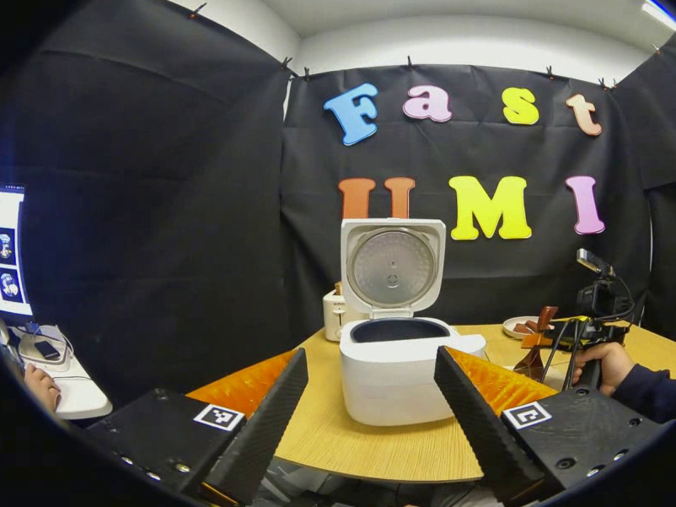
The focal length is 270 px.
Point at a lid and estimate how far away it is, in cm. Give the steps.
Pixel: (389, 245)
Edge pixels: (341, 268), (442, 268)
Apparent size = 442 - 341 = 101 px
True size ≈ 21.7 cm
Depth = focal length * true size / apparent size = 270 * 21.7 / 101 = 58.0 cm
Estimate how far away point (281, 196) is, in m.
1.055
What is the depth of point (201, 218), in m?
0.710
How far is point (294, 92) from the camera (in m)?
1.094
